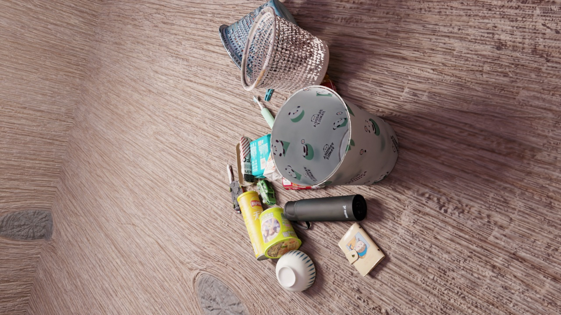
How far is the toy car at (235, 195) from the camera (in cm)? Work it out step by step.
Opposite edges: (233, 180), (239, 212)
Real size parallel to the image plane: about 11.1 cm
Size in pixels = sqrt((239 - 233)^2 + (212 - 180)^2) = 33 px
Focal length: about 400 px
Distance from the camera = focal length * real size / size in pixels = 400 * 11.1 / 33 = 134.5 cm
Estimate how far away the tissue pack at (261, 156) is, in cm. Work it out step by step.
Opposite edges: (262, 136), (260, 178)
Real size parallel to the image plane: about 13.5 cm
Size in pixels = sqrt((262 - 260)^2 + (178 - 136)^2) = 42 px
Distance from the camera = focal length * real size / size in pixels = 400 * 13.5 / 42 = 128.6 cm
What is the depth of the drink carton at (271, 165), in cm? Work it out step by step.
Opposite edges: (270, 150), (281, 178)
Real size parallel to the image plane: about 9.0 cm
Size in pixels = sqrt((281 - 270)^2 + (178 - 150)^2) = 30 px
Distance from the camera = focal length * real size / size in pixels = 400 * 9.0 / 30 = 120.0 cm
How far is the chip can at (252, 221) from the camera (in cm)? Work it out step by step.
Opposite edges: (245, 191), (266, 258)
Real size parallel to the image plane: about 22.2 cm
Size in pixels = sqrt((266 - 245)^2 + (258 - 191)^2) = 70 px
Distance from the camera = focal length * real size / size in pixels = 400 * 22.2 / 70 = 126.9 cm
